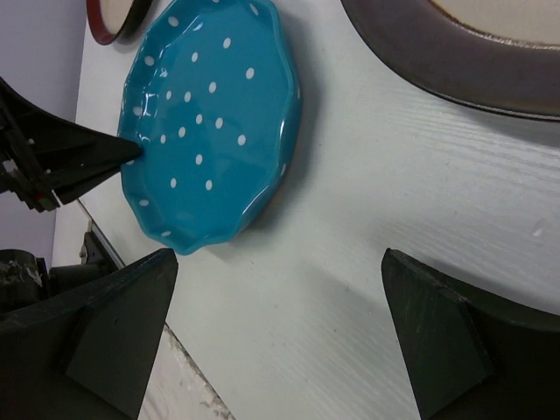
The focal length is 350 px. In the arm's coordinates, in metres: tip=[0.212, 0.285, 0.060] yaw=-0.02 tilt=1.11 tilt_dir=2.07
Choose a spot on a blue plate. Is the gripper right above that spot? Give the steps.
Blue plate: at (211, 109)
Spot straight below the gripper: (350, 248)
Error right in the picture ≈ -0.110 m
Error up in the picture ≈ 0.098 m
Picture right, in the arm's axes = (cos(yaw), sin(yaw)) = (cos(-0.02), sin(-0.02)) = (1.000, -0.020)
Picture up, in the arm's axes = (-sin(yaw), cos(yaw)) = (0.020, 1.000)
Move = error right × picture right + error up × picture up = -0.110 × (1.000, -0.020) + 0.098 × (0.020, 1.000) = (-0.108, 0.100) m
New position = tip + move = (0.212, 0.285) + (-0.108, 0.100) = (0.104, 0.385) m
Distance to move = √((-0.108)² + 0.100²) = 0.147 m
Lined up (within 0.02 m)? 0.147 ≥ 0.02, so no
